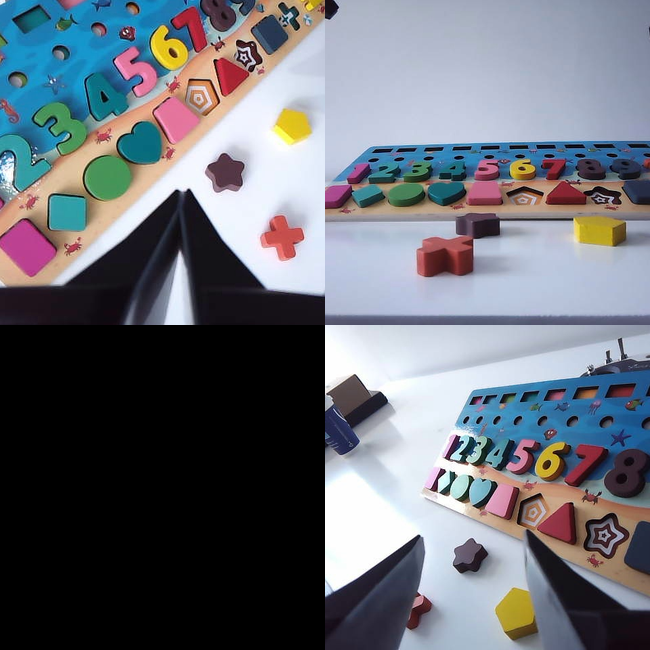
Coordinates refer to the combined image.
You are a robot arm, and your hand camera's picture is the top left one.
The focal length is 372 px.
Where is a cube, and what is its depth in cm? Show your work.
Location: (270, 33)
Edge pixels: (260, 20), (279, 46)
Span in pixels = √((279 − 260)² + (46 − 20)²) = 32 px
Actual span ≈ 3.4 cm
Distance from the camera = focal length × actual span / span in pixels = 372 × 3.4 / 32 = 39.5 cm
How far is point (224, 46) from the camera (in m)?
0.375
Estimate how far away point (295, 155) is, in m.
0.358
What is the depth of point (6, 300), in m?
0.044
